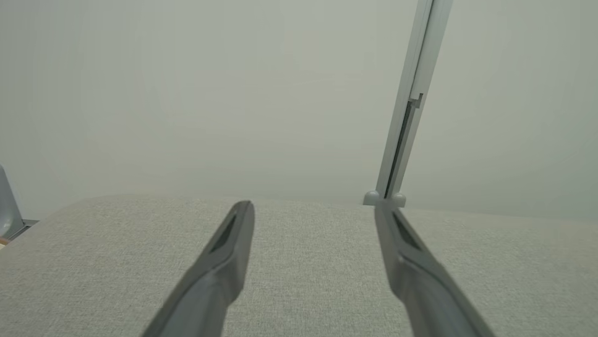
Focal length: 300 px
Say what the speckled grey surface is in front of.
A pale wall and a metal post
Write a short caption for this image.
An open gripper over a bare, speckled grey surface.
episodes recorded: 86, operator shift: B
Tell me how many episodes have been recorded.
86 episodes have been recorded.
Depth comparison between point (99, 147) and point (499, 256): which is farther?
point (99, 147)
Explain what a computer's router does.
A router forwards data between networks, such as between a home network and the internet.
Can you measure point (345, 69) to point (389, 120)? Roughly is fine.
about 16 centimeters
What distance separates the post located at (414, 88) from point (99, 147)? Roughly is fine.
about 77 centimeters
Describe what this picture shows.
Two grey gripper fingers reach over a speckled light grey surface, with a plain pale wall and a slanted metal post behind it.
